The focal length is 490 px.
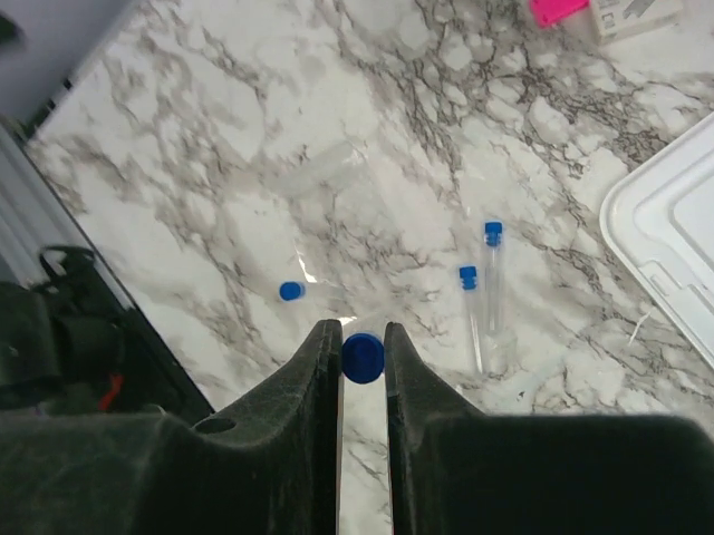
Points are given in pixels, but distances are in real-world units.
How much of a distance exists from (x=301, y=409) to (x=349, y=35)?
40.0cm

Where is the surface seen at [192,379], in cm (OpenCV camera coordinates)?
(-14.7, 10.1, 44.2)

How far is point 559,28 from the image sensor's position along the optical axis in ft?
1.17

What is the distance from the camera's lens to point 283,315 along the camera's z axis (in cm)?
41.6

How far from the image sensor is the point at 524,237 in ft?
1.16

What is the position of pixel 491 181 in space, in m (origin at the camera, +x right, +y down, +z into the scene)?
(0.103, -0.066, 0.366)

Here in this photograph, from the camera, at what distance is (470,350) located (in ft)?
1.19

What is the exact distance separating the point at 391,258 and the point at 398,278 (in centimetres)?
1.7

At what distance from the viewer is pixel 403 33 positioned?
39.8cm

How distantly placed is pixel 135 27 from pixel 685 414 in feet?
1.92

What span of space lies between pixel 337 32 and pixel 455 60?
109 mm

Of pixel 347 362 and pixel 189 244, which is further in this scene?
pixel 189 244

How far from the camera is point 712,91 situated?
32.0 centimetres

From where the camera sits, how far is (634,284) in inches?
12.93

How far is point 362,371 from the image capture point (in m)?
0.13

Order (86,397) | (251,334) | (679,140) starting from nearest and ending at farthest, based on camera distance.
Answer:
(679,140) < (251,334) < (86,397)

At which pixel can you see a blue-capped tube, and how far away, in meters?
(363, 359), 0.128 meters

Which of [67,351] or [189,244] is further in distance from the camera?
[189,244]
